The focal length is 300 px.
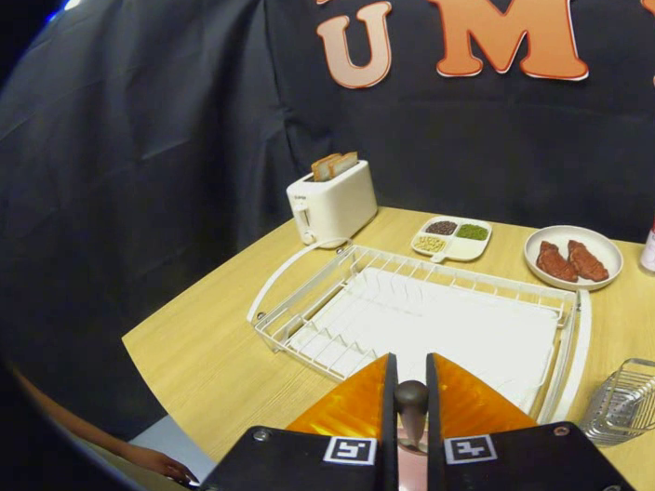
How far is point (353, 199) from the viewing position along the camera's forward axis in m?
0.65

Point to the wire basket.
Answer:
(629, 401)

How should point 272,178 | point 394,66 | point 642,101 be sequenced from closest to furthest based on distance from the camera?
1. point 642,101
2. point 394,66
3. point 272,178

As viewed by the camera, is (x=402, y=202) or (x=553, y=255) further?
(x=402, y=202)

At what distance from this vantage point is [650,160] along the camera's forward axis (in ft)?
1.03

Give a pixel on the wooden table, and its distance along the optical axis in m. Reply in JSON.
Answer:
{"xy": [204, 361], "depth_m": 0.424}

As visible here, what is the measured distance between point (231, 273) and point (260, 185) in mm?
490

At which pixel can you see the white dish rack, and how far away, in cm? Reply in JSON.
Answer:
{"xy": [325, 295], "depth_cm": 49.0}

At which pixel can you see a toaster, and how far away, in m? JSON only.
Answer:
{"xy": [332, 205], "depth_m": 0.589}

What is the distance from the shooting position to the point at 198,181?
920 mm

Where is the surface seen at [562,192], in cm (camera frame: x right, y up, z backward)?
(50.8, 13.3, -51.6)

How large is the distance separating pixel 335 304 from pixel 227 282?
0.26m

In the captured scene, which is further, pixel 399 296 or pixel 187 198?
pixel 187 198

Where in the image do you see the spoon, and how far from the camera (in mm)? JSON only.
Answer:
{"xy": [410, 405], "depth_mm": 100}

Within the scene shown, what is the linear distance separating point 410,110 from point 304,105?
39.9 centimetres

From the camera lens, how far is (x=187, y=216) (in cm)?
93.1

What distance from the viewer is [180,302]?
0.58m

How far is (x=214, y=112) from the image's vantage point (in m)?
0.85

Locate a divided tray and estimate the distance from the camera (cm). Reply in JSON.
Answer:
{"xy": [453, 240], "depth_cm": 55.1}

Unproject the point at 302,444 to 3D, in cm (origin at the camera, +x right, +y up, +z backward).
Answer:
(-1.2, -6.5, -7.0)

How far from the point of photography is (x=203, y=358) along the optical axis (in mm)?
430

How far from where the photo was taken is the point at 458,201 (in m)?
0.74

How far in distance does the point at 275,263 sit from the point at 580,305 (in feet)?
1.79
